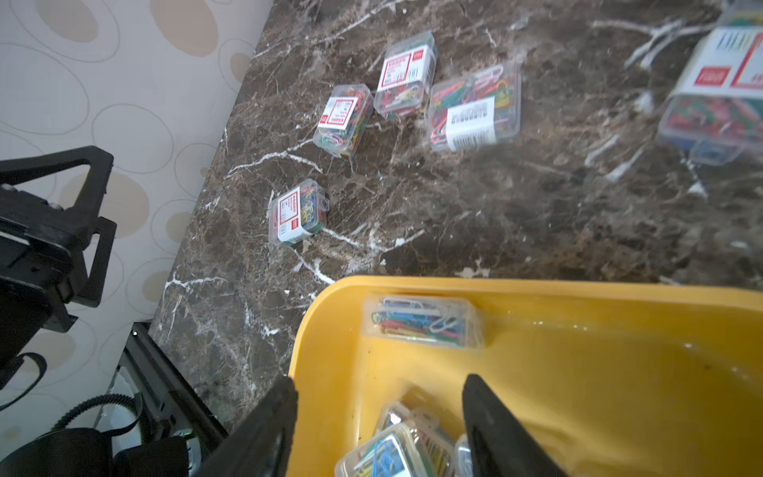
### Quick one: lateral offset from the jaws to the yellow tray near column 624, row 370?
12.7 centimetres right

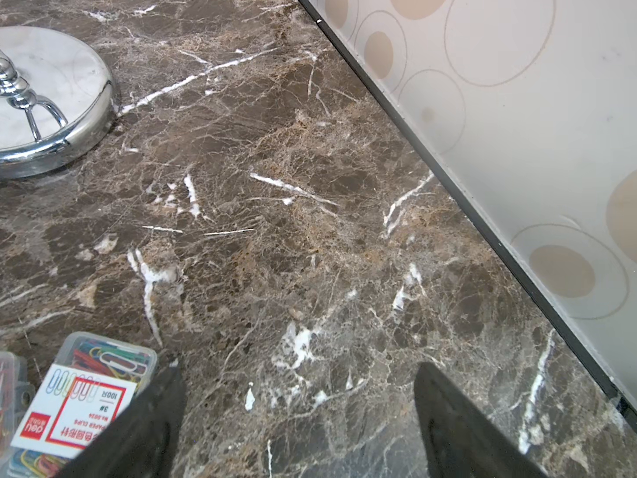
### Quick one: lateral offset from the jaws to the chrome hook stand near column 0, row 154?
22.2 centimetres left

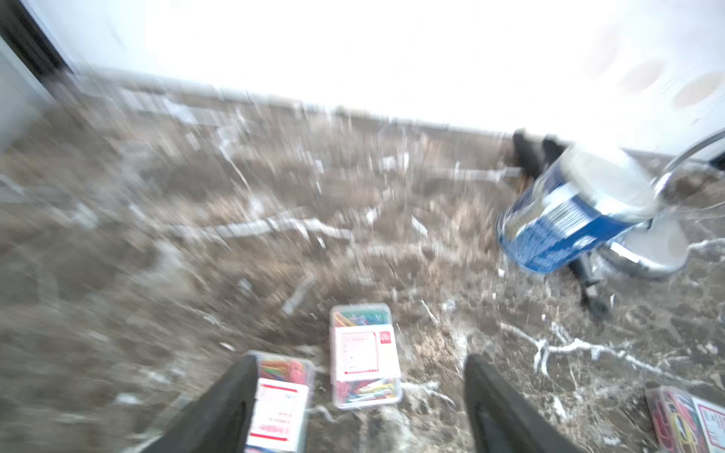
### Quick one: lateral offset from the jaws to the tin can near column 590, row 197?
19.4 centimetres right

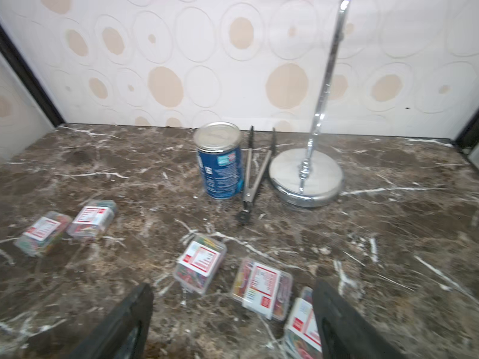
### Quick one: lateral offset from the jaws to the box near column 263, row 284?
3.9 centimetres right

